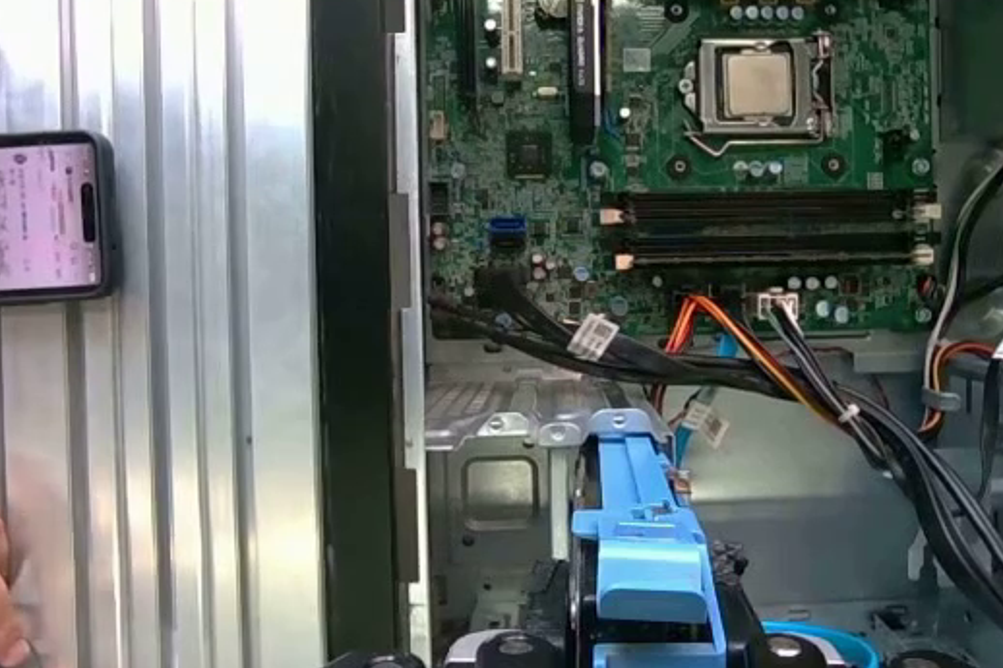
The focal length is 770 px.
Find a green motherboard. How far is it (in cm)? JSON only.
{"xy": [763, 18], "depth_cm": 36.5}
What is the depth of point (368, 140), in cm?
20.4
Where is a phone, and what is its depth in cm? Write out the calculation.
Location: (39, 184)
Edges: (37, 134), (44, 301)
Apparent span = √((44 − 37)² + (301 − 134)²) = 167 px
Physical span ≈ 7.8 cm
Distance = focal length × physical span / apparent span = 770 × 7.8 / 167 = 36.0 cm
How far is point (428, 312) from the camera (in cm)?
35.1
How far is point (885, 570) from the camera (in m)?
0.39
